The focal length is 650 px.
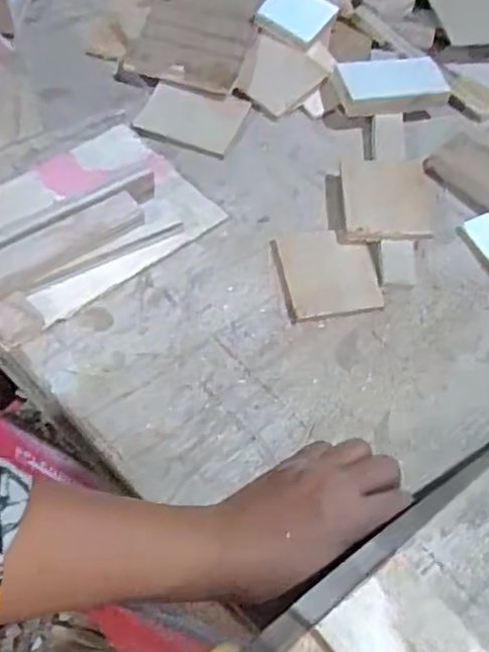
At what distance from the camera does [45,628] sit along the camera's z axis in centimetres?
102.9

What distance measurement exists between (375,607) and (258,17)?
0.546 meters

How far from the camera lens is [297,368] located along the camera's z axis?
1.564 feet

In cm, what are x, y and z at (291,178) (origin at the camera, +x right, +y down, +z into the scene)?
(4.3, -12.7, 59.5)

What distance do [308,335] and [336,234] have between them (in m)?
0.102

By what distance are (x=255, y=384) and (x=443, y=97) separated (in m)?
0.351

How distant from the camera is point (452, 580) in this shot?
0.389 meters

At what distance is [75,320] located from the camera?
1.613 feet

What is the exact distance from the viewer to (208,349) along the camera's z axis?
48.4 cm

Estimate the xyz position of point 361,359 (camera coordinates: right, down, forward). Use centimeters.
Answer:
(8.9, 2.6, 48.6)

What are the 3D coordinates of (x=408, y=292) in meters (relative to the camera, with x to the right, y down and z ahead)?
(0.133, -0.026, 0.521)

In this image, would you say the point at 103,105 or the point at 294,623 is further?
the point at 103,105

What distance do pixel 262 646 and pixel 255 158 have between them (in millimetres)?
414

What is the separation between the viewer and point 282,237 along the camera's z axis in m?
0.549

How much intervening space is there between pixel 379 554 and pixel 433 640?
0.060 metres

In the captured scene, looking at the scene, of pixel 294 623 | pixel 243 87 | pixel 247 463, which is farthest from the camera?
pixel 243 87

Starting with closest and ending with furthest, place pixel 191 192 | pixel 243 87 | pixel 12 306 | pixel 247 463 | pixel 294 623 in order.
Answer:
pixel 294 623
pixel 247 463
pixel 12 306
pixel 191 192
pixel 243 87

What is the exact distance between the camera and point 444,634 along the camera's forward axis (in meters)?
0.366

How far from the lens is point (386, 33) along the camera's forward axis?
2.279 ft

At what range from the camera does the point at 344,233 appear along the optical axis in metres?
0.545

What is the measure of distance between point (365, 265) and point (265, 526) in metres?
0.252

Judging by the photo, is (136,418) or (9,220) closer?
(136,418)

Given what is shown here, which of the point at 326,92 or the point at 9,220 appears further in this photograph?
the point at 326,92
